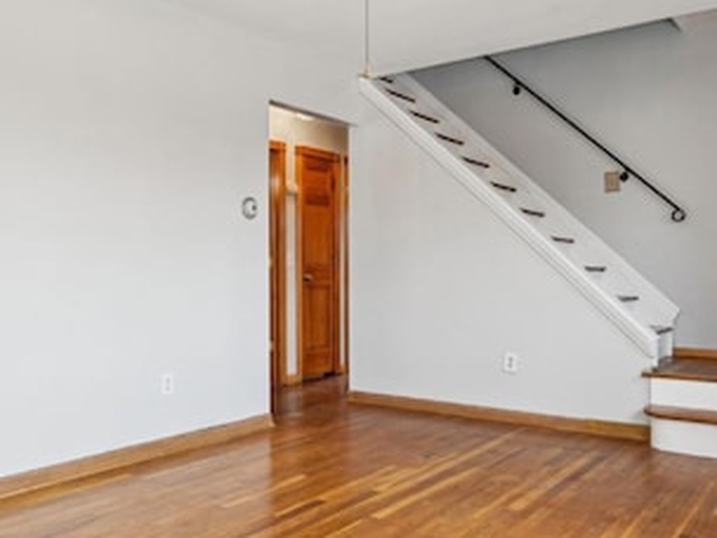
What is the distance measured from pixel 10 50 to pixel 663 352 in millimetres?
4491

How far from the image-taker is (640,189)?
5.60 metres

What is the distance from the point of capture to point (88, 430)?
3569 mm

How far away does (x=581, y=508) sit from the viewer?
125 inches

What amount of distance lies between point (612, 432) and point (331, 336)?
3233mm

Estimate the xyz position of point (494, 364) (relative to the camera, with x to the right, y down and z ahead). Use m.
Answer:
(0.97, 0.69, 5.07)

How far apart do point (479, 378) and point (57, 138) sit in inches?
129

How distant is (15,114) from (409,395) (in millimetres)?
3473

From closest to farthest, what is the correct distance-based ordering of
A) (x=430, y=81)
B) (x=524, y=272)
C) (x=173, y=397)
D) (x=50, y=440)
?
(x=50, y=440) → (x=173, y=397) → (x=524, y=272) → (x=430, y=81)

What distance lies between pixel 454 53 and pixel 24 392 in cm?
369

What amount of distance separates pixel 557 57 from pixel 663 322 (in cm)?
236

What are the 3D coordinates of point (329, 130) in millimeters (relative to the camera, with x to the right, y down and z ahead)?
(-313, -1395, 7023)

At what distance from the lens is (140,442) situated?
383 cm

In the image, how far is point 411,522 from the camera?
2.94 m

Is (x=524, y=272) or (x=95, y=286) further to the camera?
(x=524, y=272)

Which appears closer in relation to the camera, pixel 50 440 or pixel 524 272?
pixel 50 440

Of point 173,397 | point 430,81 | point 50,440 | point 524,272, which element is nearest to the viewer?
point 50,440

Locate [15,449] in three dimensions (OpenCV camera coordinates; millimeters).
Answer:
(-1656, 869, 3241)

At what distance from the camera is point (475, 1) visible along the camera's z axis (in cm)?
411

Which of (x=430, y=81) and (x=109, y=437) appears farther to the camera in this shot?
(x=430, y=81)

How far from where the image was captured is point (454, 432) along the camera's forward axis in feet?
15.2

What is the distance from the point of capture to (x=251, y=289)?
466 cm

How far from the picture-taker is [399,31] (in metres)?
4.65
